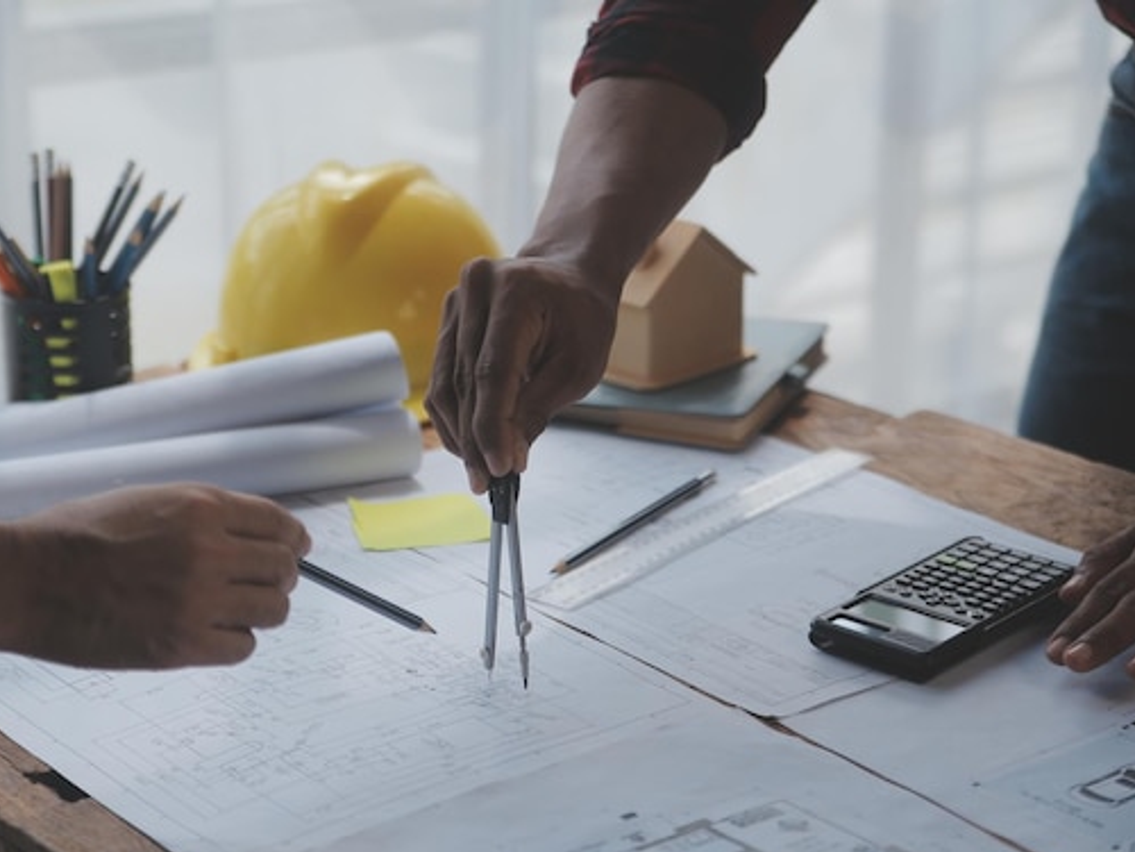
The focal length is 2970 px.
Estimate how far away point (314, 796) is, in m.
1.546
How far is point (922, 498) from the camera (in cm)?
192.4
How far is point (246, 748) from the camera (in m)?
1.594
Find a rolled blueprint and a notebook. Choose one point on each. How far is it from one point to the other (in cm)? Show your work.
Rolled blueprint: pixel (180, 464), depth: about 186.8 cm
Notebook: pixel (716, 394), depth: about 202.7 cm
Offset in the image plane: about 35.1 cm
Depth offset = 202.7 - 186.8 = 15.9 cm
Distance = sqrt(offset in the image plane^2 + depth offset^2) = sqrt(35.1^2 + 15.9^2) = 38.5 cm
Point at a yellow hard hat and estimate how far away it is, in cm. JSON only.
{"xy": [348, 264], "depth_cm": 201.6}
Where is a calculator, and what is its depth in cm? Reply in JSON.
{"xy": [943, 607], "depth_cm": 171.7}
